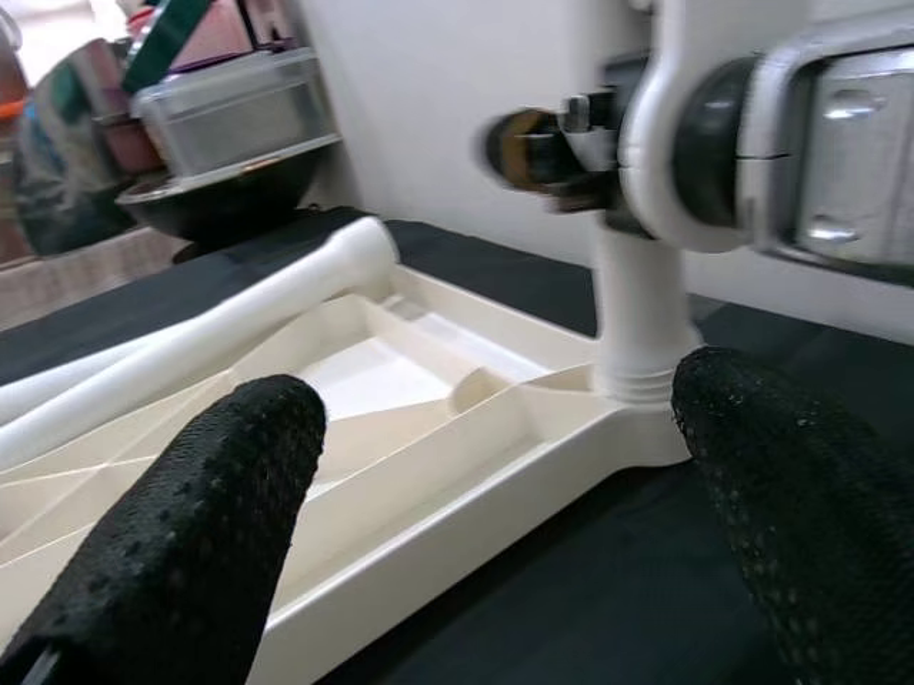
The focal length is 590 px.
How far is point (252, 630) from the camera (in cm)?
7.1
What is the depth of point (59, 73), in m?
1.030
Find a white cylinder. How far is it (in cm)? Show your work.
Location: (649, 334)
Opposite edges: (598, 315), (689, 314)
Size in the image = √((689 − 598)² + (315 − 314)²) = 91 px
Real size ≈ 4.0 cm
Distance = focal length × real size / size in the image = 590 × 4.0 / 91 = 25.9 cm
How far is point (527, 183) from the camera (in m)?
0.222
